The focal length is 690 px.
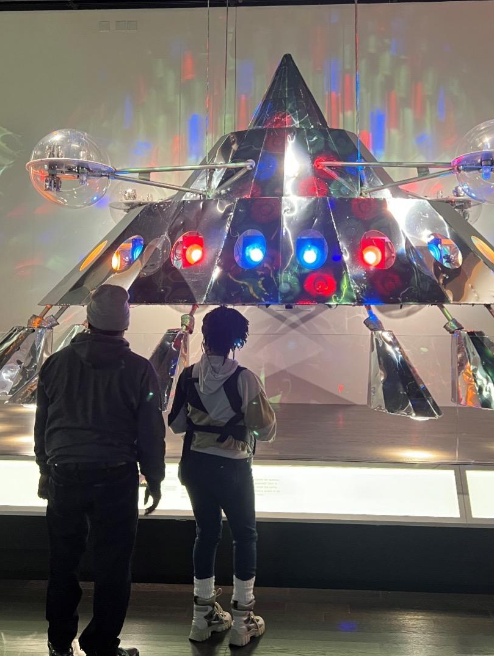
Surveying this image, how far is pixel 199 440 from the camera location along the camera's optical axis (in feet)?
9.06

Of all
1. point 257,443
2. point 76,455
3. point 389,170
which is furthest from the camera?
point 389,170

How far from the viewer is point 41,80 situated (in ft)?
27.9

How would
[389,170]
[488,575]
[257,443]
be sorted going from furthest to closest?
[389,170], [257,443], [488,575]

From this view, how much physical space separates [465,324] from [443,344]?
371 centimetres

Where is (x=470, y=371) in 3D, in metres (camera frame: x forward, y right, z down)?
(2.91, 0.95, 0.18)

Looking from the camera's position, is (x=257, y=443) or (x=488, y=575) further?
(x=257, y=443)

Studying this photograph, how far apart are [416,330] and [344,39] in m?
3.53

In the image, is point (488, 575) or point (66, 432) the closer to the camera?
point (66, 432)

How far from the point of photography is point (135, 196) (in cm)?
577

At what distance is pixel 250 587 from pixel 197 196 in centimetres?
176

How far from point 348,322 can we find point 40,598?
546 centimetres

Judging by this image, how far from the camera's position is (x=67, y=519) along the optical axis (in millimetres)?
2625

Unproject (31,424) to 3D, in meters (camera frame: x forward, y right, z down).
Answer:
(4.03, -1.23, 0.55)

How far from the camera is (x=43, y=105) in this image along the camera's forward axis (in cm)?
849

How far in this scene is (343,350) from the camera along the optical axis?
26.4 ft

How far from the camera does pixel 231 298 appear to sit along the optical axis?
2.81 metres

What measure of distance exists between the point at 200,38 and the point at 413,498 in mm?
6572

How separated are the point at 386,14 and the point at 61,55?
13.0ft

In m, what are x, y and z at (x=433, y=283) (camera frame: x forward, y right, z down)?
(2.77, 0.76, -0.18)

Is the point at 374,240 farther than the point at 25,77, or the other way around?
the point at 25,77

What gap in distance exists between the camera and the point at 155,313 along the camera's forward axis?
8225mm

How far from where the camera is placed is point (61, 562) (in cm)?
266
